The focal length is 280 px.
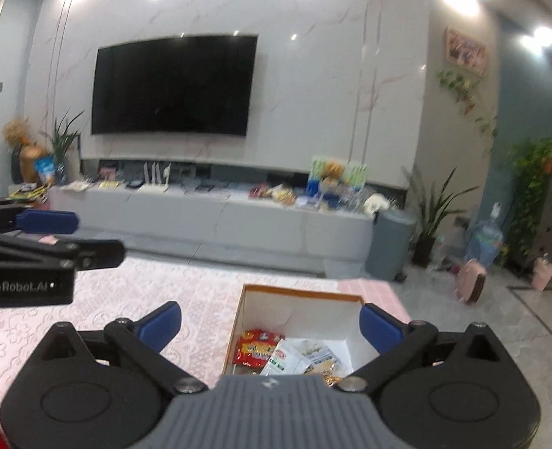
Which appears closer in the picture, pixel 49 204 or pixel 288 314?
pixel 288 314

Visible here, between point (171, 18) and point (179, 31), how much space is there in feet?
0.46

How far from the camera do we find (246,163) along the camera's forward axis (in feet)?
6.00

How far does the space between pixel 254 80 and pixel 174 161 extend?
2.560 ft

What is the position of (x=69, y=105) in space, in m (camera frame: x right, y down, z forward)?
(-1.668, -1.002, 1.648)

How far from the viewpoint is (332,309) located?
1.554 feet

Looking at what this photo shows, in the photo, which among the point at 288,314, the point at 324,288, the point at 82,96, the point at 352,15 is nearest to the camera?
the point at 288,314

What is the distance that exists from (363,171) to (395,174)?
0.806 ft

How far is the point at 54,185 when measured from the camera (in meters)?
1.66

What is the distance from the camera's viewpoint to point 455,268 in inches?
69.01

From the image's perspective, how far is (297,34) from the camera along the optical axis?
150.3 cm

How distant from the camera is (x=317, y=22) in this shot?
1464 millimetres

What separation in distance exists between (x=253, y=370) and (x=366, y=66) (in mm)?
1850

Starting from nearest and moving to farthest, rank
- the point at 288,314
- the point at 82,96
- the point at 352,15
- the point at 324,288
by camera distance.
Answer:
the point at 288,314 → the point at 324,288 → the point at 352,15 → the point at 82,96

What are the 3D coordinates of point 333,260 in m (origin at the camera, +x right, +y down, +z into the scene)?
(0.368, 0.227, 1.743)

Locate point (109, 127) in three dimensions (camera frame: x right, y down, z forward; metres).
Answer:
(-1.177, -0.704, 1.643)

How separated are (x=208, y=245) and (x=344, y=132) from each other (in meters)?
1.15

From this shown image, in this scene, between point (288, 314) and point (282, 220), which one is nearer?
point (288, 314)

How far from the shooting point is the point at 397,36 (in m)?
1.46

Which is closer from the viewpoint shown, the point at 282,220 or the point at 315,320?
the point at 315,320

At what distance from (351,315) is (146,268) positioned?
0.52 m

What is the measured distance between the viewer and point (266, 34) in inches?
59.33

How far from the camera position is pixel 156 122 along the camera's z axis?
5.386ft
